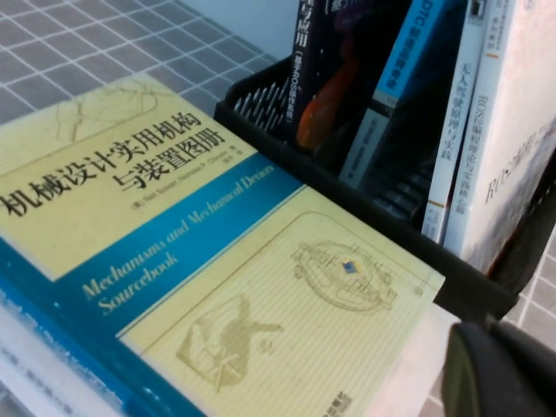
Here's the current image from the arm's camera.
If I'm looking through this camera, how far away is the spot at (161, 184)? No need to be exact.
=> 33 centimetres.
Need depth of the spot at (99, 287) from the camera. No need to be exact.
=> 27 centimetres.
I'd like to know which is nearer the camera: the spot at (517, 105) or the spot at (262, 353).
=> The spot at (262, 353).
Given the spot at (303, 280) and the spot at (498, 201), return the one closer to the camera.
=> The spot at (303, 280).
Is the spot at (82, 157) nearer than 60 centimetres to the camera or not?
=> Yes.
